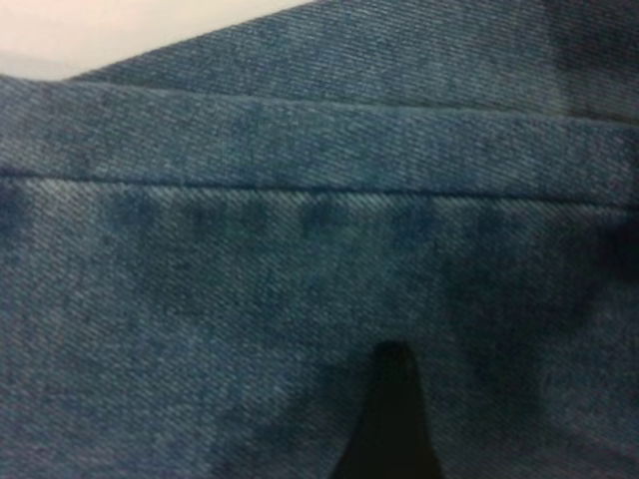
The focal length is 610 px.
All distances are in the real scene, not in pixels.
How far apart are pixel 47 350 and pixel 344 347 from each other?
5.8cm

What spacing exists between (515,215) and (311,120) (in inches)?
1.84

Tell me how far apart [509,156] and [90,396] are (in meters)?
0.098

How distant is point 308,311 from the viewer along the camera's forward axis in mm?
124

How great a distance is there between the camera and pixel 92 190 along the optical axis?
12.3 cm

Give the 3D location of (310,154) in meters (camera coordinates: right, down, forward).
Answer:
(-0.003, -0.019, 0.126)

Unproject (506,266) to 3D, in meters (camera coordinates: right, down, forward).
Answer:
(0.037, 0.004, 0.127)

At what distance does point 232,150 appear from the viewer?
0.126m

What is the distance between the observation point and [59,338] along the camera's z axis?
12.0cm

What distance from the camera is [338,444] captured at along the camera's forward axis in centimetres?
12.2

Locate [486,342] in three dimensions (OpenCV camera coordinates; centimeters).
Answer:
(3.3, 2.0, 12.6)

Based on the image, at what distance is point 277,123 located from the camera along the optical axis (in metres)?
0.127

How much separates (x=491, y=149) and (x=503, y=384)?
0.161 feet

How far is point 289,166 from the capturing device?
12.6 centimetres

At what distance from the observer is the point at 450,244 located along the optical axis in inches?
4.97

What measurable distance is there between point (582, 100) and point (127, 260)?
103mm

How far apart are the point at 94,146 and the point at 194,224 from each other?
2.5 cm

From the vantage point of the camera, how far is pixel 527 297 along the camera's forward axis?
0.418ft
